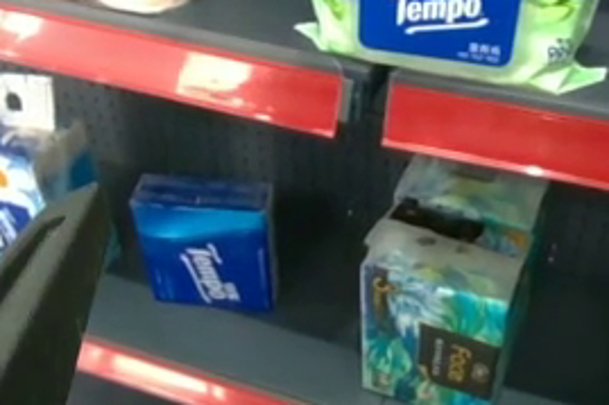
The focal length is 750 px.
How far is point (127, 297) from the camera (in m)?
0.90
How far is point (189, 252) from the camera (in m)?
0.82
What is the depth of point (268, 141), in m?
0.95
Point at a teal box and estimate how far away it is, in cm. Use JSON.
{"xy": [440, 283], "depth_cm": 62.6}
